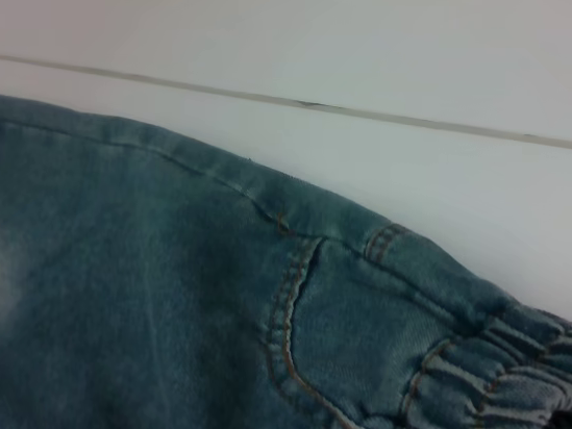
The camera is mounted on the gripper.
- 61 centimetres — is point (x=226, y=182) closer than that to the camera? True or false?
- true
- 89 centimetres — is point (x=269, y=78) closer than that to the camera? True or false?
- true
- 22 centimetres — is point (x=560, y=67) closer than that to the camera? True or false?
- false
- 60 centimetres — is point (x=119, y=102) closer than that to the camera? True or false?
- true
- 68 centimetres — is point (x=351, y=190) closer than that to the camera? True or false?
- true
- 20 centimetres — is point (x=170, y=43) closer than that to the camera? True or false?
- false
